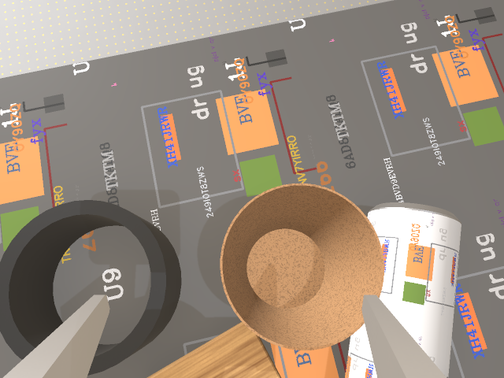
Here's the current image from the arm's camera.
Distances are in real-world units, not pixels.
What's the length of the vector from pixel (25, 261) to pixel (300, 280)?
16.4 centimetres
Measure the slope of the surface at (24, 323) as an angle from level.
90°
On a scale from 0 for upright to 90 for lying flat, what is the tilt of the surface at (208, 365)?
90°
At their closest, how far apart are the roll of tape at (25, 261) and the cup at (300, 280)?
3.6 centimetres
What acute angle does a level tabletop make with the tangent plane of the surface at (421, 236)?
8°
